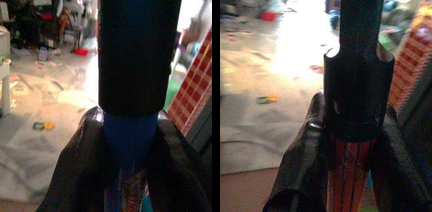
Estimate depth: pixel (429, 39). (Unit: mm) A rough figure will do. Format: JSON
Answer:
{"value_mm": 719}
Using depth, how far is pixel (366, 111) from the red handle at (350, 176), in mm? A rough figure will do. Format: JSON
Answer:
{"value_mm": 35}
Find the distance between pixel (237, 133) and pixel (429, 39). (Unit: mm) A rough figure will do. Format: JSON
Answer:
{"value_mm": 1039}
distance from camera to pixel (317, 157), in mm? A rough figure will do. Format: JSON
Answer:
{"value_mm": 63}
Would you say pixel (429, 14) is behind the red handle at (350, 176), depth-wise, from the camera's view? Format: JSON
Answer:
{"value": true}
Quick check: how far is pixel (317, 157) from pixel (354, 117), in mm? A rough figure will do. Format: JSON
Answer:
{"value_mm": 19}
